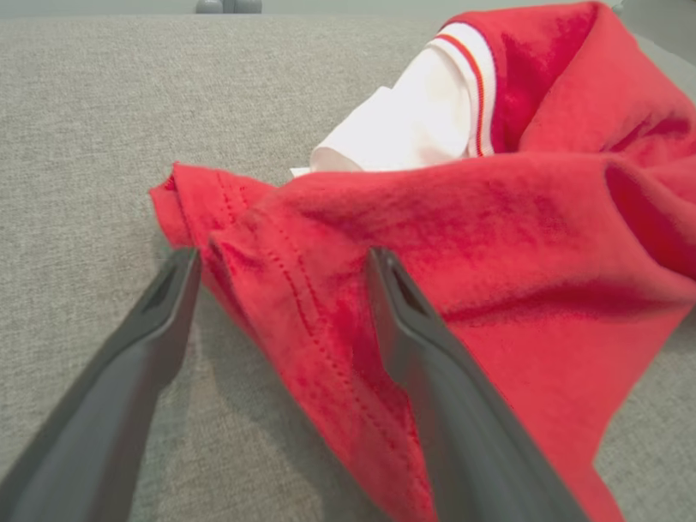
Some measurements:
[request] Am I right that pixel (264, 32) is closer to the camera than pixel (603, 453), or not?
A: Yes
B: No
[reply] B
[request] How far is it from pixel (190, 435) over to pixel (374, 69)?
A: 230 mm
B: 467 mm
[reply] A
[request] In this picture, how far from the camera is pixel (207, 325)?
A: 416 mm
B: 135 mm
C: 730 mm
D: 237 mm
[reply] B
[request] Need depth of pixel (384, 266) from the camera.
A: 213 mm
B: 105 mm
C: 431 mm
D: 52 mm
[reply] B
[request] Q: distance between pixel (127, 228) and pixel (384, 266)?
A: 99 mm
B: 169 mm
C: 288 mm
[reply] A
